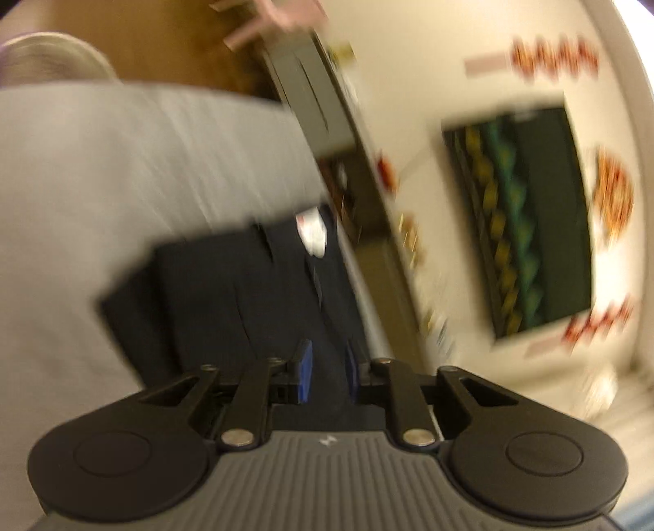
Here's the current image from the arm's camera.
[request] please estimate depth for the surface at column 504, row 339
[reply] 1.83 meters
[request] The surface at column 539, row 63 vs the surface at column 173, row 47: is the first one farther from the camera?
[reply] Yes
[request] What's the distance from my viewpoint to the surface at column 471, row 74?
[reply] 1.38 meters
[request] How far are the surface at column 504, row 339 and the surface at column 420, row 152 from each other?
[reply] 1.37 meters
[request] Please compute the straight-line distance between the surface at column 471, row 74 and the surface at column 539, row 63.
[reply] 0.53 meters
